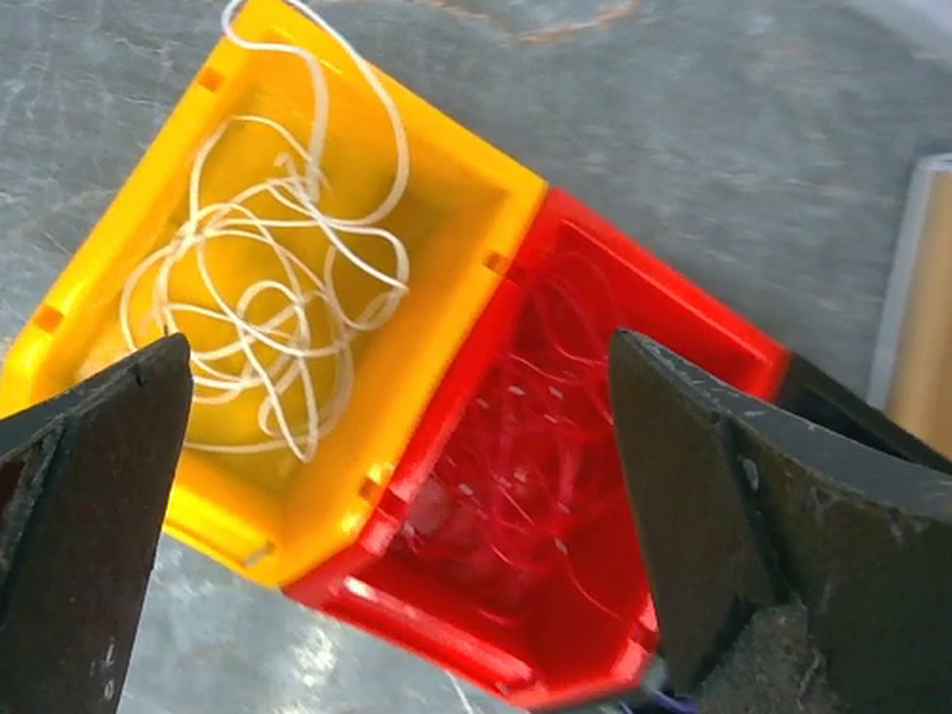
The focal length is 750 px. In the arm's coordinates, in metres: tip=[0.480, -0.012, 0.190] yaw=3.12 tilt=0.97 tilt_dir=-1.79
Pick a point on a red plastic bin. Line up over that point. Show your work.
Red plastic bin: at (541, 617)
Going straight down, the gripper lands at: (289, 334)
Error right in the picture ≈ 0.103 m
Error up in the picture ≈ -0.118 m
Picture right, in the arm's axes = (cos(yaw), sin(yaw)) = (cos(3.12), sin(3.12)) = (-1.000, 0.022)
Picture up, in the arm's axes = (-sin(yaw), cos(yaw)) = (-0.022, -1.000)
Move = error right × picture right + error up × picture up = 0.103 × (-1.000, 0.022) + (-0.118) × (-0.022, -1.000) = (-0.100, 0.120) m
New position = tip + move = (0.480, -0.012) + (-0.100, 0.120) = (0.380, 0.108) m
Length of the move = √((-0.100)² + 0.120²) = 0.156 m
Lined up before the move (within 0.02 m)? 0.156 ≥ 0.02, so no
